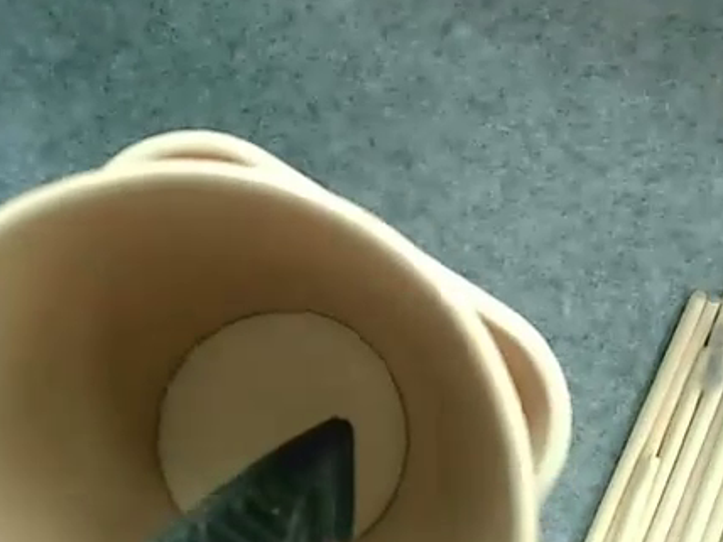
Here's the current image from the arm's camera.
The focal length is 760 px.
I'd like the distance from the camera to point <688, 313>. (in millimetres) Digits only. 241
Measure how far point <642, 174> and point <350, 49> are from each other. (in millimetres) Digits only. 103
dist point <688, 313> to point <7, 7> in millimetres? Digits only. 232
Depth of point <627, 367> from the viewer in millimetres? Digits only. 242
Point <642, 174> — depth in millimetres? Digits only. 248
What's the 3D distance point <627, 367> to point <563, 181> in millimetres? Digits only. 64
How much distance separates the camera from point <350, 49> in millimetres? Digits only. 247
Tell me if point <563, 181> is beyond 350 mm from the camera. No.
